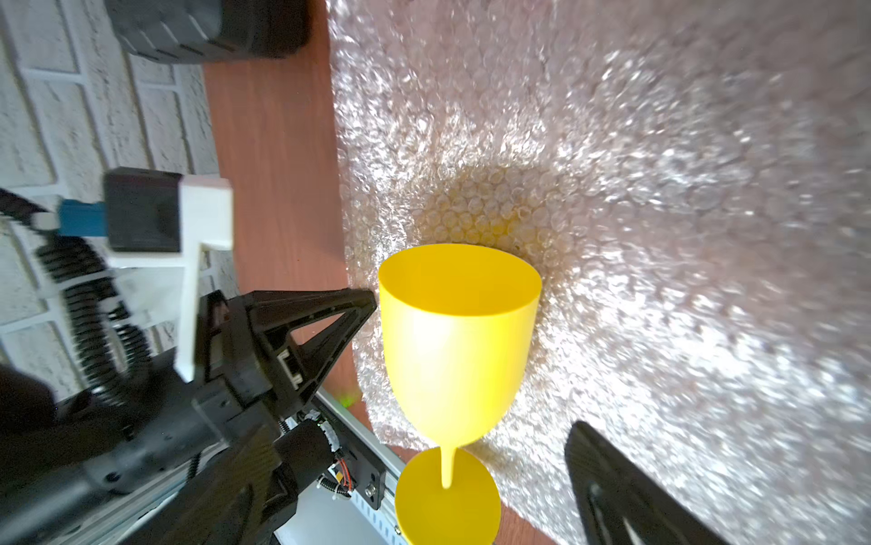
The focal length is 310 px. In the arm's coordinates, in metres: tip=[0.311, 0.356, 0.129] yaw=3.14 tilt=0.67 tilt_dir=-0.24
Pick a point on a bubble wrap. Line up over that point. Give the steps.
Bubble wrap: pixel (642, 142)
Going straight down, the gripper lands at: (498, 373)
Offset right in the picture ≈ 0.030 m
Offset up in the picture ≈ 0.085 m
Picture right, in the arm's axes = (cos(yaw), sin(yaw)) = (cos(3.14), sin(3.14)) = (-1.000, 0.002)
Picture up, in the arm's axes = (-sin(yaw), cos(yaw)) = (-0.002, -1.000)
Move = offset right · picture right + offset up · picture up = 0.030 · (-1.000, 0.002) + 0.085 · (-0.002, -1.000) = (-0.030, -0.085) m
New position = tip + move = (0.311, 0.356) + (-0.030, -0.085) = (0.281, 0.271) m
Distance to move = √((-0.030)² + (-0.085)²) = 0.090 m
Lined up before moving (within 0.02 m)? 0.090 ≥ 0.02, so no
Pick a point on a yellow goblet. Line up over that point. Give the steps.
Yellow goblet: pixel (461, 294)
Going straight down, the gripper lands at: (498, 373)
Offset right in the picture ≈ -0.019 m
Offset up in the picture ≈ 0.028 m
Picture right, in the arm's axes = (cos(yaw), sin(yaw)) = (cos(3.14), sin(3.14)) = (-1.000, 0.002)
Picture up, in the arm's axes = (-sin(yaw), cos(yaw)) = (-0.002, -1.000)
Move = offset right · picture right + offset up · picture up = -0.019 · (-1.000, 0.002) + 0.028 · (-0.002, -1.000) = (0.019, -0.028) m
New position = tip + move = (0.311, 0.356) + (0.019, -0.028) = (0.330, 0.328) m
Distance to move = √(0.019² + (-0.028)²) = 0.034 m
Lined up before moving (within 0.02 m)? 0.034 ≥ 0.02, so no
